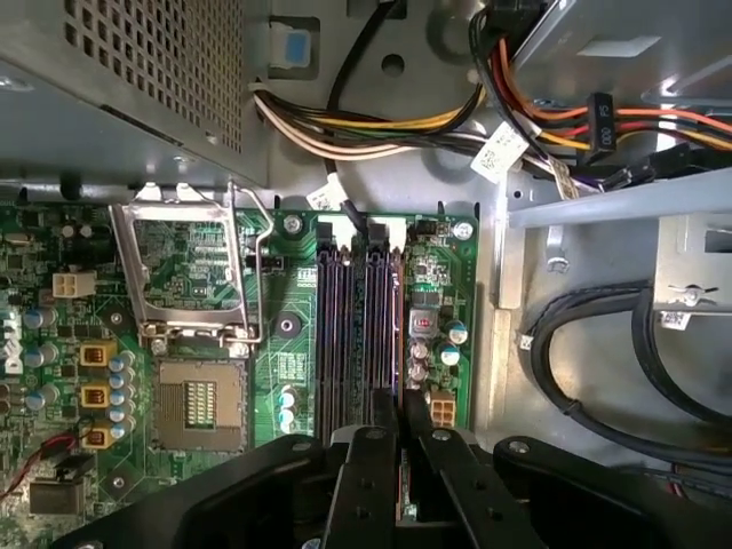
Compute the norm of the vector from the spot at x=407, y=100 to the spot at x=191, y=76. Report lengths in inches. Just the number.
4.1
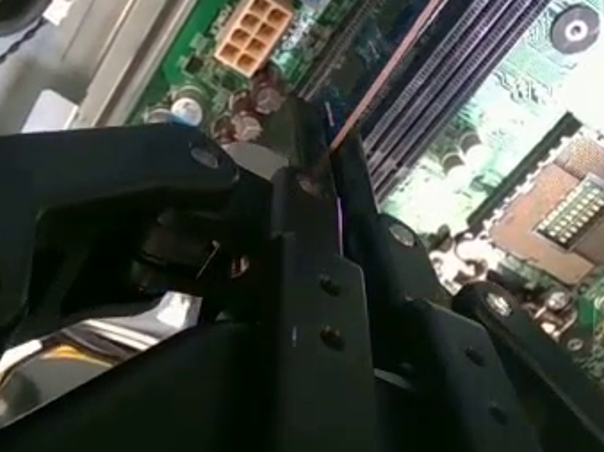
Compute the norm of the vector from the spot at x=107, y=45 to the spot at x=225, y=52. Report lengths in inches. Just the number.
1.5
